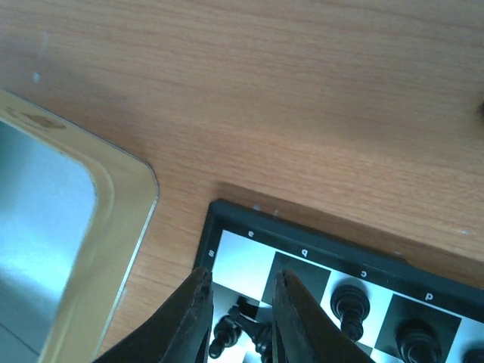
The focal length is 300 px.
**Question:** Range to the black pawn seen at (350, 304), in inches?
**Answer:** ~5.7 in

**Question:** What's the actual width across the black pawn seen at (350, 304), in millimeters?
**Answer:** ~17 mm

